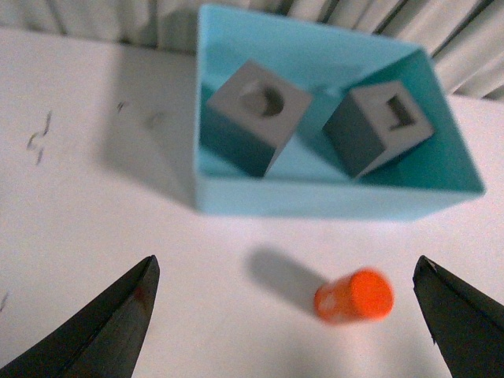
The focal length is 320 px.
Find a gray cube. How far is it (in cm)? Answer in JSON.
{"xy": [379, 122], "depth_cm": 37.4}
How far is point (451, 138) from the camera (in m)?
0.382
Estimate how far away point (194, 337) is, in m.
0.307
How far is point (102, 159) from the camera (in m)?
0.364
